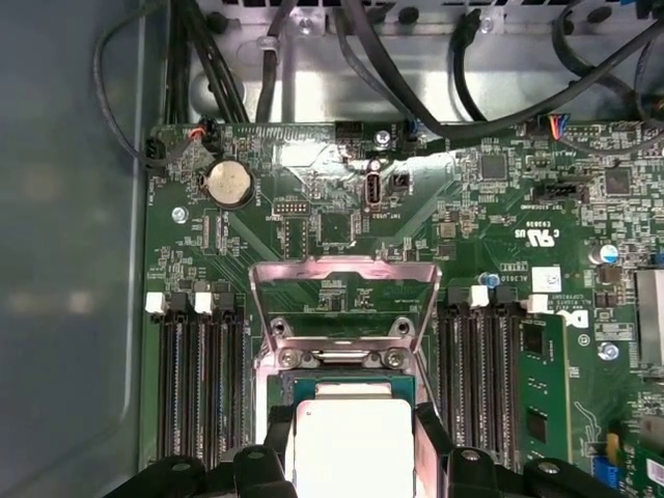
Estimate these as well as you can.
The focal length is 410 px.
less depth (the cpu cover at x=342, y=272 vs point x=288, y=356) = Point x=288, y=356.
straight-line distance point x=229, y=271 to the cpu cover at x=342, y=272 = 52 mm.
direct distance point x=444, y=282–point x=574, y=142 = 82 mm.
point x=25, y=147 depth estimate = 118 mm.
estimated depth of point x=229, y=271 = 189 mm.
